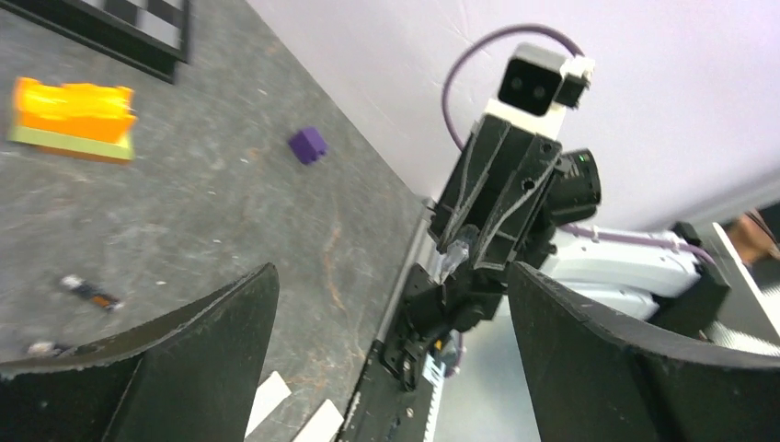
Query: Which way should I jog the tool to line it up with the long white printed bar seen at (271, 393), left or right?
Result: I'd say left.
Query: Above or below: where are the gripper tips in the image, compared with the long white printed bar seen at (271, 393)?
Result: The gripper tips appear above the long white printed bar seen at (271, 393) in the image.
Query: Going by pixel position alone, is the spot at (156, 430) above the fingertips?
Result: No.
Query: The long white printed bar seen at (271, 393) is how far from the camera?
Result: Depth: 36.5 cm.
